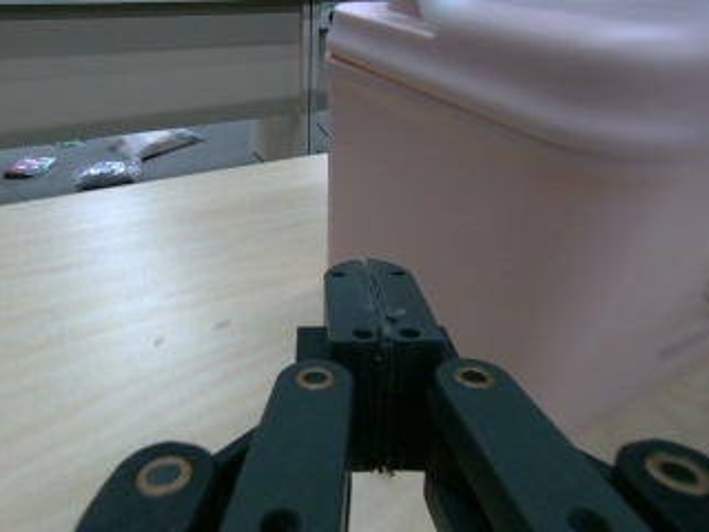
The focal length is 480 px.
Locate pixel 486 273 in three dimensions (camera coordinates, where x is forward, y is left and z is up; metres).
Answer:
(0.162, -0.043, -0.003)

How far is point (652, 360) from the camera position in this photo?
20.1 centimetres

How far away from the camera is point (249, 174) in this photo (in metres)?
0.405

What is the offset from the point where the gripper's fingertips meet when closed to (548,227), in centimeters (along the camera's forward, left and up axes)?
(2.2, -5.1, 1.8)

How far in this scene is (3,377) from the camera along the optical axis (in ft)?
0.656

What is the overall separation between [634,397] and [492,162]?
0.141 metres

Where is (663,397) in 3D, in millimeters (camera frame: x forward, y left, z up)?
(226, -140, -60)

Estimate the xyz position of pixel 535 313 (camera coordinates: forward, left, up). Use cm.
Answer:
(15.1, -5.5, -1.5)

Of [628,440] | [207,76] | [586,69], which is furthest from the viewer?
[207,76]

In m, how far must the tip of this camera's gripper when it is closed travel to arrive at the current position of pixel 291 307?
0.149

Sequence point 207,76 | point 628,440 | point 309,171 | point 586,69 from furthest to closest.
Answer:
point 207,76, point 309,171, point 628,440, point 586,69

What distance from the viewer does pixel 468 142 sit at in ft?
0.493

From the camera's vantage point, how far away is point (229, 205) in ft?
1.161

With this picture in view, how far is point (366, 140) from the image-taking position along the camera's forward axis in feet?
0.658

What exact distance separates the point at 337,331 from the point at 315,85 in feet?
5.375

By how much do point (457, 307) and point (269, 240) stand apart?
0.167 metres

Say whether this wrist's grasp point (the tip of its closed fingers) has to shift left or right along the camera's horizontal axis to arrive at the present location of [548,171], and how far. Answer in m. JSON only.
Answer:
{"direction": "right", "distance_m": 0.048}

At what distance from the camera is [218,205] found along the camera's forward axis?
0.352 m

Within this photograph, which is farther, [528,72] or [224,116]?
[224,116]

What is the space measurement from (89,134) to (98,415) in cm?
136.3

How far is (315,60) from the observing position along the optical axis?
1.558 metres

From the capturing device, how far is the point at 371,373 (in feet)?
0.263

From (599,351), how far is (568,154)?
7.6 cm

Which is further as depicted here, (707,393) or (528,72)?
(707,393)

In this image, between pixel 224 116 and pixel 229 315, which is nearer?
pixel 229 315

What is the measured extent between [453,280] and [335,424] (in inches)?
4.94

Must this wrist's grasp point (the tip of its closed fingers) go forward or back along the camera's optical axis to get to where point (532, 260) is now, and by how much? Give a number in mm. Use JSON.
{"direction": "forward", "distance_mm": 30}
